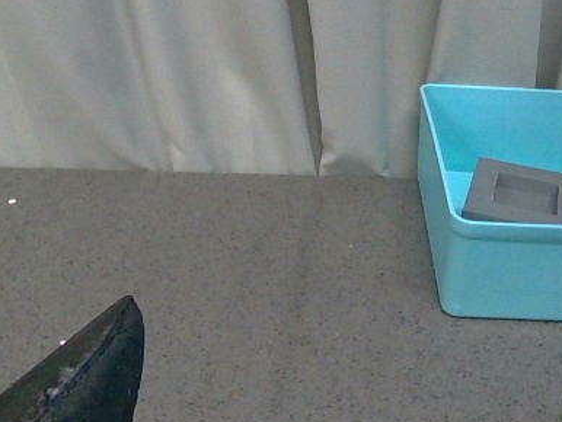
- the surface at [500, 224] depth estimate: 0.389 meters
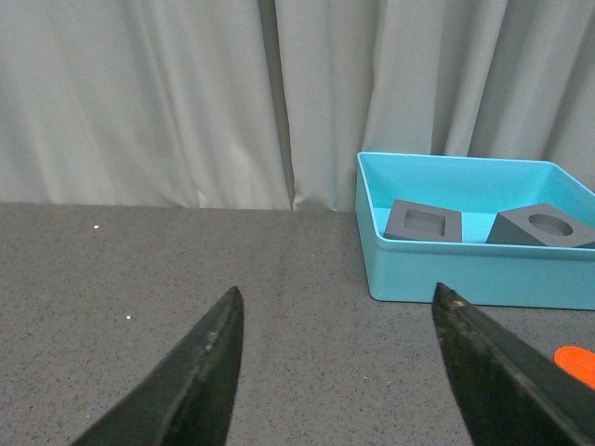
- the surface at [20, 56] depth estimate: 0.507 meters
